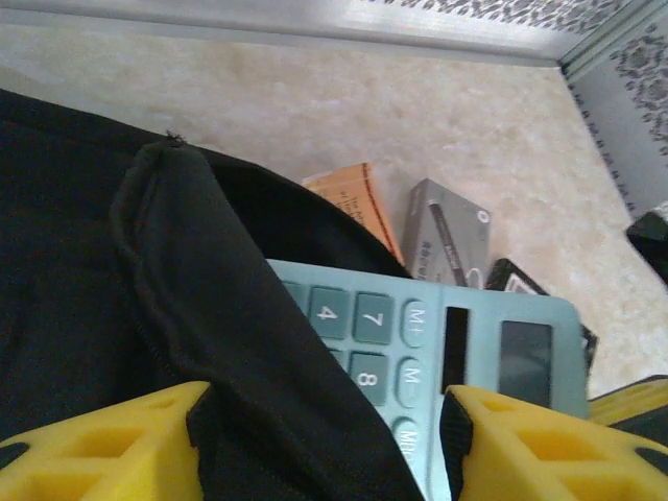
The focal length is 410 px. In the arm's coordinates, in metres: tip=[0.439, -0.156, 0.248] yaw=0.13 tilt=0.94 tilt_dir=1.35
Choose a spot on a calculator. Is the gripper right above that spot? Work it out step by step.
Calculator: at (459, 343)
Where the gripper would land: (187, 419)
Error right in the image ≈ 0.068 m
Error up in the image ≈ 0.025 m
Image right, in the arm's axes = (cos(yaw), sin(yaw)) = (cos(0.13), sin(0.13)) = (0.992, 0.130)
Image up, in the arm's axes = (-sin(yaw), cos(yaw)) = (-0.130, 0.992)
Move = error right · image right + error up · image up = 0.068 · (0.992, 0.130) + 0.025 · (-0.130, 0.992) = (0.064, 0.034) m
Target = tip + move = (0.439, -0.156) + (0.064, 0.034) = (0.503, -0.122) m
Distance to move = √(0.064² + 0.034²) = 0.072 m
Lined up (within 0.02 m)? 0.072 ≥ 0.02, so no
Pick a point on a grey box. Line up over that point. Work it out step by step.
Grey box: at (450, 235)
Where the gripper would land: (187, 419)
Error right in the image ≈ 0.215 m
Error up in the image ≈ 0.170 m
Image right, in the arm's axes = (cos(yaw), sin(yaw)) = (cos(0.13), sin(0.13)) = (0.992, 0.130)
Image up, in the arm's axes = (-sin(yaw), cos(yaw)) = (-0.130, 0.992)
Move = error right · image right + error up · image up = 0.215 · (0.992, 0.130) + 0.170 · (-0.130, 0.992) = (0.191, 0.197) m
Target = tip + move = (0.439, -0.156) + (0.191, 0.197) = (0.630, 0.041) m
Distance to move = √(0.191² + 0.197²) = 0.274 m
Lined up before moving (within 0.02 m)? 0.274 ≥ 0.02, so no
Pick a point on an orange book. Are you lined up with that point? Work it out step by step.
Orange book: at (355, 204)
Where the gripper would land: (187, 419)
Error right in the image ≈ 0.118 m
Error up in the image ≈ 0.185 m
Image right, in the arm's axes = (cos(yaw), sin(yaw)) = (cos(0.13), sin(0.13)) = (0.992, 0.130)
Image up, in the arm's axes = (-sin(yaw), cos(yaw)) = (-0.130, 0.992)
Move = error right · image right + error up · image up = 0.118 · (0.992, 0.130) + 0.185 · (-0.130, 0.992) = (0.093, 0.199) m
Target = tip + move = (0.439, -0.156) + (0.093, 0.199) = (0.532, 0.043) m
Distance to move = √(0.093² + 0.199²) = 0.220 m
Lined up (within 0.02 m)? 0.220 ≥ 0.02, so no
